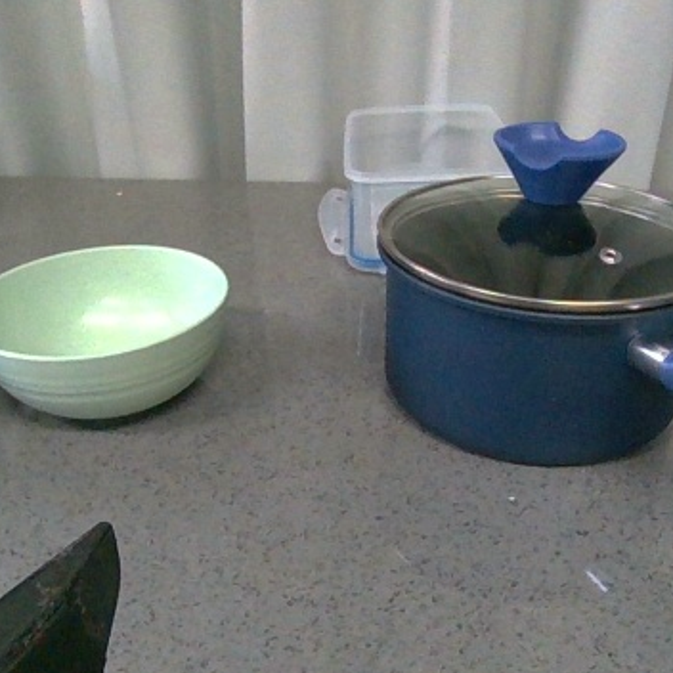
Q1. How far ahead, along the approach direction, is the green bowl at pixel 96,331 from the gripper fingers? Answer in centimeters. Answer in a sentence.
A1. The approach depth from the fingertips to the green bowl at pixel 96,331 is about 33.0 cm.

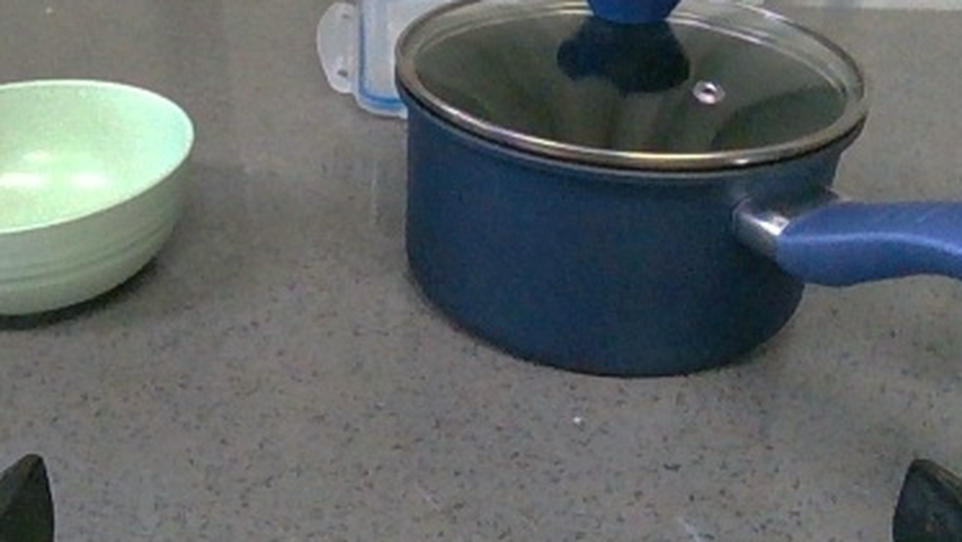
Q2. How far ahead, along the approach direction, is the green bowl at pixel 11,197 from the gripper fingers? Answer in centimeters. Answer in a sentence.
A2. The approach depth from the fingertips to the green bowl at pixel 11,197 is about 32.9 cm.

